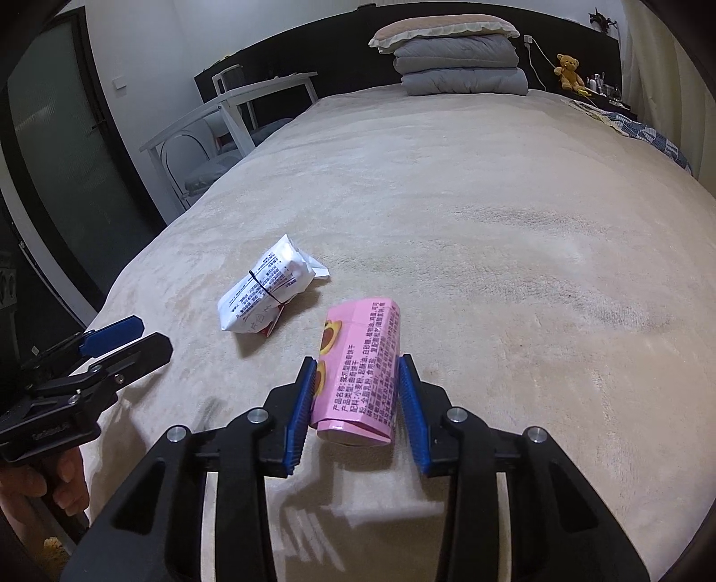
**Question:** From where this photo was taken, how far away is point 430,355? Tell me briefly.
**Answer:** Roughly 160 mm from the viewpoint.

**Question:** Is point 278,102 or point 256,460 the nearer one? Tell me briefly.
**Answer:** Point 256,460, I think.

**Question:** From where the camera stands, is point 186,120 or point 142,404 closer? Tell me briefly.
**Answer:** Should be point 142,404.

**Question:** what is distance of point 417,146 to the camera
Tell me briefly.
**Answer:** 394 mm or so.

